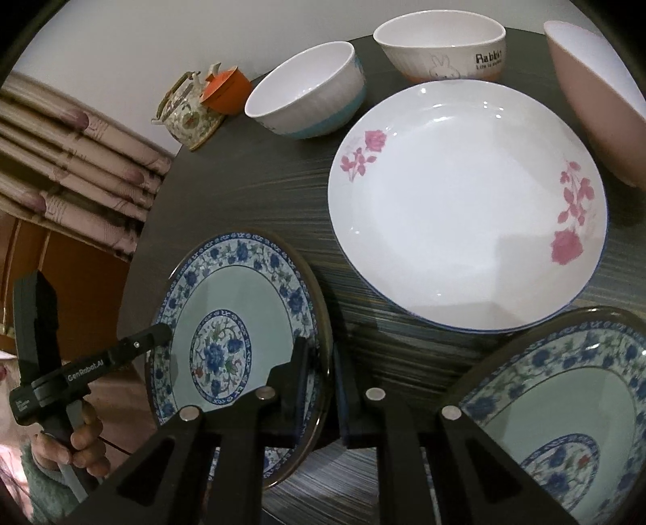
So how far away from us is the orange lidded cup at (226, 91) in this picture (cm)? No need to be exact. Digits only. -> 28
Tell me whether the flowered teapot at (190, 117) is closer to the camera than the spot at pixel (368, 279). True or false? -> False
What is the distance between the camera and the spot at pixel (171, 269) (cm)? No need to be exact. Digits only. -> 28
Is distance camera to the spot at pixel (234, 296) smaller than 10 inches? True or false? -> True
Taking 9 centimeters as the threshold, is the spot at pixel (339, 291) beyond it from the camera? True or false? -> True
